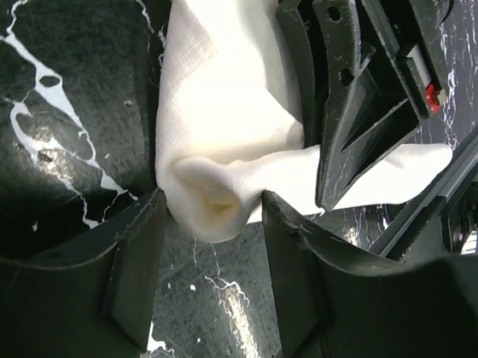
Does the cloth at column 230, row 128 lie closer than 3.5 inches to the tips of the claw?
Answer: yes
